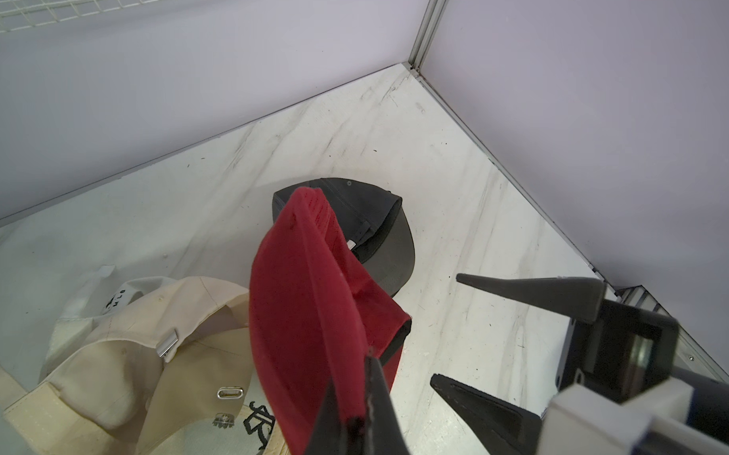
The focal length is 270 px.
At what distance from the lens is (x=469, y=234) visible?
54.7 centimetres

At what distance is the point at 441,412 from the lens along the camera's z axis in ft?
1.358

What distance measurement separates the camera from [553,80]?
0.533m

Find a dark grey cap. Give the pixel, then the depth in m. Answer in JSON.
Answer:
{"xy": [380, 219], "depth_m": 0.444}

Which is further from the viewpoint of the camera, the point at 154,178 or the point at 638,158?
the point at 638,158

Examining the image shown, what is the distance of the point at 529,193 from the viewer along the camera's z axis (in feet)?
2.227

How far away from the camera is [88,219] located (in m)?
0.409

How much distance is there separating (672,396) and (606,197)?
1.941 ft

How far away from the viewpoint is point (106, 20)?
309mm

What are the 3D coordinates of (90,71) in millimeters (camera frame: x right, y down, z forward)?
(-356, -190, 335)

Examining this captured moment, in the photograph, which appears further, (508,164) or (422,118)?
(508,164)

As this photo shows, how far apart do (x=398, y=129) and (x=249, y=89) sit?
0.320 metres

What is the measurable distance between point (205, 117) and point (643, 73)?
2.460ft

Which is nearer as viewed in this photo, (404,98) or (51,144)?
(51,144)

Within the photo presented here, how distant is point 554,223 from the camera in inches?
25.97

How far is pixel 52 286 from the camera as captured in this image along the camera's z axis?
0.369 m

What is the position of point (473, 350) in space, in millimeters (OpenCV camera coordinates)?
(186, 195, 461)

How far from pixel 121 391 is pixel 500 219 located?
2.145 feet
